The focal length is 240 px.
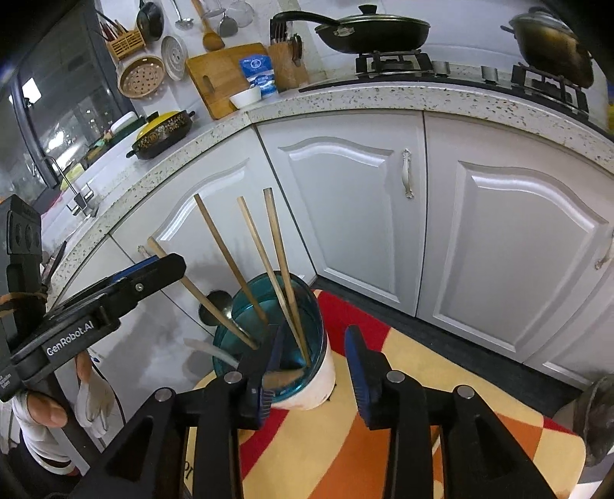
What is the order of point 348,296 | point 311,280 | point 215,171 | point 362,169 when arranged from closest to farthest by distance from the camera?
point 362,169 < point 215,171 < point 348,296 < point 311,280

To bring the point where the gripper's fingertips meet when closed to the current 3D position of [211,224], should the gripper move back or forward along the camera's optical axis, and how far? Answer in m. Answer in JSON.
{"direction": "forward", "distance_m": 0.071}

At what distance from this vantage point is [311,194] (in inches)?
25.47

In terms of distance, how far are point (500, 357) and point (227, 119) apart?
110.5 cm

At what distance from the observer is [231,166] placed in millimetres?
557

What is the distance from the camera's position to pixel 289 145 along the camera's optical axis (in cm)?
54.2

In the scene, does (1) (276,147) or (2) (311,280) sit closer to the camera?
(1) (276,147)

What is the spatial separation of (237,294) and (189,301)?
1.460 ft

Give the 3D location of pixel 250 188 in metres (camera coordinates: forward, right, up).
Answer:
(0.630, -0.167, 0.240)

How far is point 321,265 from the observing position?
0.943 m

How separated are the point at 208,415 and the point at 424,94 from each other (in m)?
0.411

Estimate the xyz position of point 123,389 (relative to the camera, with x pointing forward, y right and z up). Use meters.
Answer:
(0.478, -0.556, -0.351)

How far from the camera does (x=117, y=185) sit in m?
0.696

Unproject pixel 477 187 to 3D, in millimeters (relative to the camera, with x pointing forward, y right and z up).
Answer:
(317, 293, 149)

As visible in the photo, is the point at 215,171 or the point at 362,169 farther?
the point at 215,171

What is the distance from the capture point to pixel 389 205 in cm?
49.6

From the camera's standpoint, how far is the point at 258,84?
2.104 ft

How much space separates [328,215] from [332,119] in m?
0.303

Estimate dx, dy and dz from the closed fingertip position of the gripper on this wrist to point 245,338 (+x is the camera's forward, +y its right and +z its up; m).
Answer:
(0.102, -0.067, -0.031)

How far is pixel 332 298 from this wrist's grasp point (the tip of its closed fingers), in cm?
24.5

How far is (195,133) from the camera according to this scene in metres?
0.565

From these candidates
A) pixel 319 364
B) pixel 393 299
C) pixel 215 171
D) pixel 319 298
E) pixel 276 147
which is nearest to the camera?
pixel 319 364

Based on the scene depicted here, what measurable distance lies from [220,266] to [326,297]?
1.290ft

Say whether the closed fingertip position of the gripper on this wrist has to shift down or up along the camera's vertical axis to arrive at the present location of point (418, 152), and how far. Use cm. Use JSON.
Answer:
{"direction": "up", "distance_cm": 25.1}

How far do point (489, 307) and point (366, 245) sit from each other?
0.396 m

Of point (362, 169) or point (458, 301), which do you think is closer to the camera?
point (362, 169)

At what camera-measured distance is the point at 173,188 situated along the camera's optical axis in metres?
0.458
